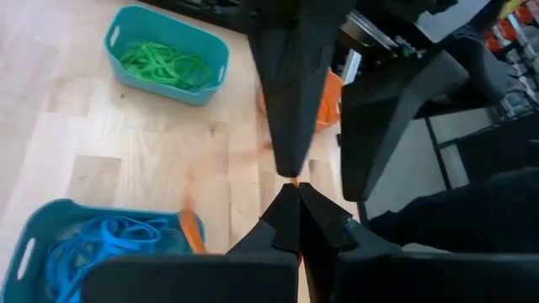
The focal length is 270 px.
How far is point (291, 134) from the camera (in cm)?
10.3
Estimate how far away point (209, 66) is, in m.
0.442
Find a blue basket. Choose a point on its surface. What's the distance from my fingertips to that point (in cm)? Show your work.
Where the fingertips would meet: at (297, 201), depth ≈ 11.0 cm
Blue basket: at (141, 25), depth ≈ 38.7 cm
Forward = object depth - fingertip depth = 38.7 - 11.0 = 27.7 cm
Right of the fingertips ≈ -19.7 cm
Down from the fingertips ≈ -20.3 cm
Total distance = √(forward² + right² + down²) = √(27.7² + (-19.7)² + (-20.3)²) = 39.6 cm
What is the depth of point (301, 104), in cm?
9.9
